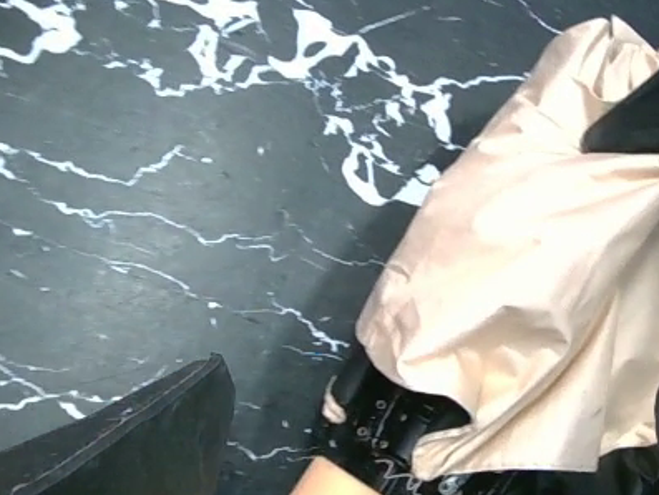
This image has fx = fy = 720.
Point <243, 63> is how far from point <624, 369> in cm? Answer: 16.1cm
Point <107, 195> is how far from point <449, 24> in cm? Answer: 13.8cm
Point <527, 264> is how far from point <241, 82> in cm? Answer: 12.9cm
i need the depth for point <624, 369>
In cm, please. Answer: 19.9cm
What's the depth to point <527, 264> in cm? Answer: 16.9cm
